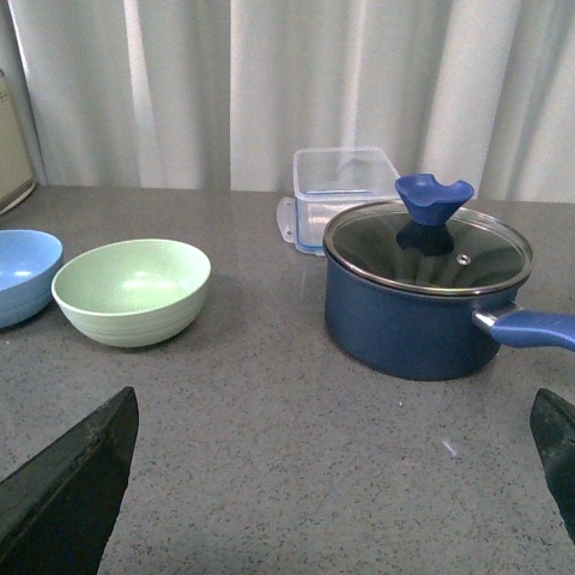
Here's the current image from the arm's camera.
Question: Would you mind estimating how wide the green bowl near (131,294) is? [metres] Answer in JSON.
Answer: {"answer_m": 0.128}

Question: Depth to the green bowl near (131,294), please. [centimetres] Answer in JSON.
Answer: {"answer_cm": 47.2}

